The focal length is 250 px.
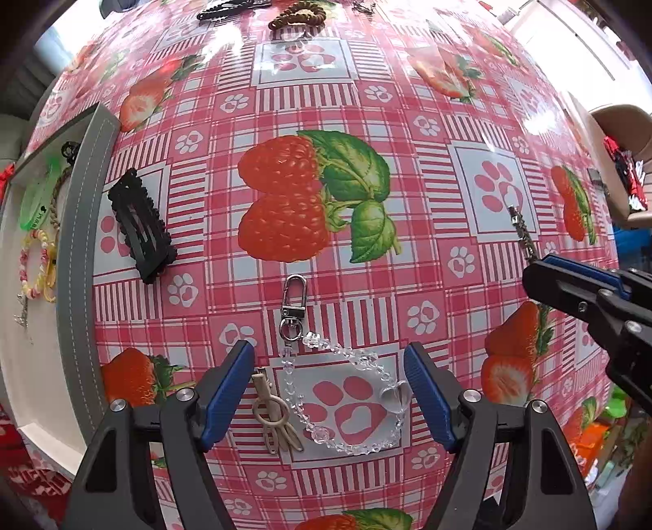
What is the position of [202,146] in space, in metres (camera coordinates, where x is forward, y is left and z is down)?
(0.127, 0.078, -0.082)

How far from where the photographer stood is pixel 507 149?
143 millimetres

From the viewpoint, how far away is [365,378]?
0.405 feet

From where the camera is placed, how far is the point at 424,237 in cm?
13.1

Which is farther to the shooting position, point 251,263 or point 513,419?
point 251,263

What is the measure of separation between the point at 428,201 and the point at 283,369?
12.3 cm

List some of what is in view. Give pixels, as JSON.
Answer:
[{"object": "tray", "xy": [78, 261]}]

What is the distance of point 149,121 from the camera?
12.6 centimetres

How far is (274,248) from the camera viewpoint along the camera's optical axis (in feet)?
0.41

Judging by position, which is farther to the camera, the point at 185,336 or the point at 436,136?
the point at 436,136

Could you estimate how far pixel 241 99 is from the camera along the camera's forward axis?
13.1 cm

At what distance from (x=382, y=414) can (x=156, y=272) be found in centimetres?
14.4

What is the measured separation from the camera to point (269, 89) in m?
0.13

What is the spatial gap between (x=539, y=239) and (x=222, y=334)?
0.22m

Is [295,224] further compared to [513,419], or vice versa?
[295,224]

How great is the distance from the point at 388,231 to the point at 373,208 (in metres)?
0.01

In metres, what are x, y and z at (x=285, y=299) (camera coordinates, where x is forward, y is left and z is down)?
(0.122, 0.021, 0.011)

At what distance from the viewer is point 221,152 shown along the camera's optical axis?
0.13 metres
